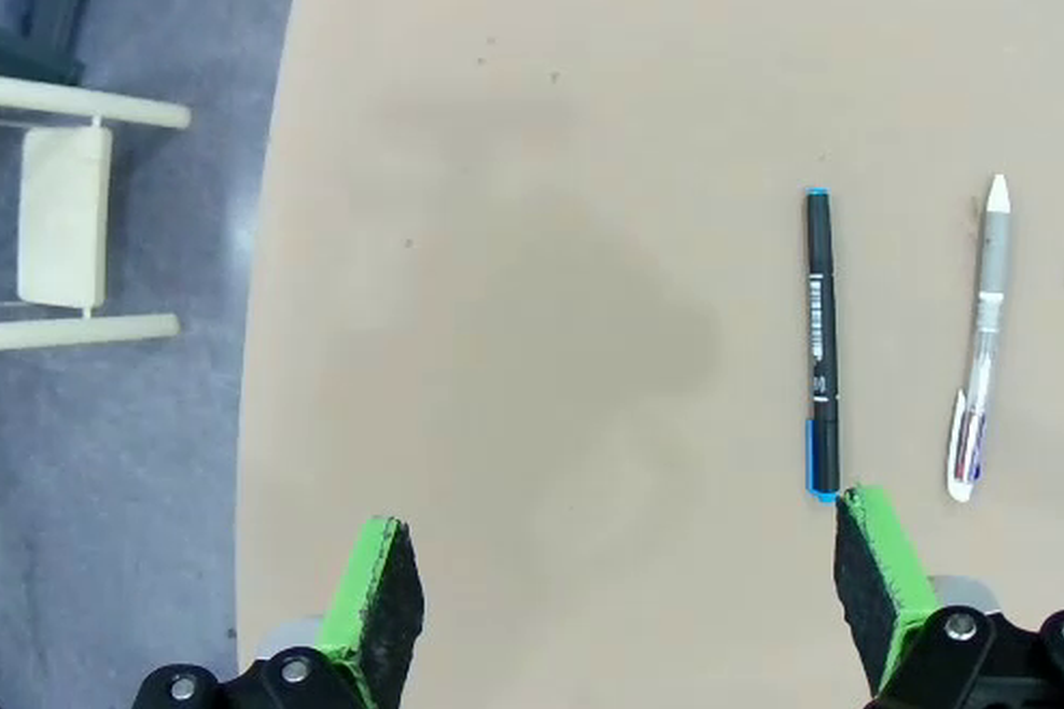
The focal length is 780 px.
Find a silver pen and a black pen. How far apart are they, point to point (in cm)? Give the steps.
Silver pen: at (970, 408), depth ~ 31.2 cm
Black pen: at (821, 440), depth ~ 31.9 cm
Gap in the image plane ~ 6.9 cm
Depth gap = 31.9 - 31.2 = 0.7 cm
Distance = sqrt(gap in the image plane**2 + depth gap**2) = sqrt(6.9**2 + 0.7**2) = 6.9 cm
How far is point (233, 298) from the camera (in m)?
1.281
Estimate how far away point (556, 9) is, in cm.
31.8
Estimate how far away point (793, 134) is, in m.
0.315
